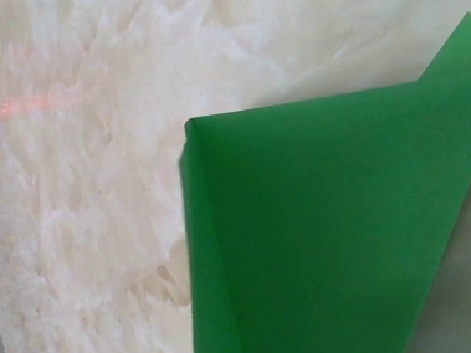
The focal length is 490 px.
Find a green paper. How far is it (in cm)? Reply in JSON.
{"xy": [322, 201], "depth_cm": 11.1}
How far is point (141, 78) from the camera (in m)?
0.197
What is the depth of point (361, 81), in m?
0.115
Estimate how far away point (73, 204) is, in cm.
29.4
